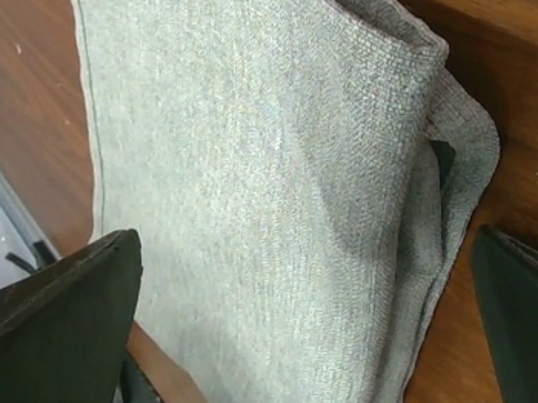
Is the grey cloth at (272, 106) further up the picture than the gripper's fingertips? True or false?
True.
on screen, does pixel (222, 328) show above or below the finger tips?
Below.
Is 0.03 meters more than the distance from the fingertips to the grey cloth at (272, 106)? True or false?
False.
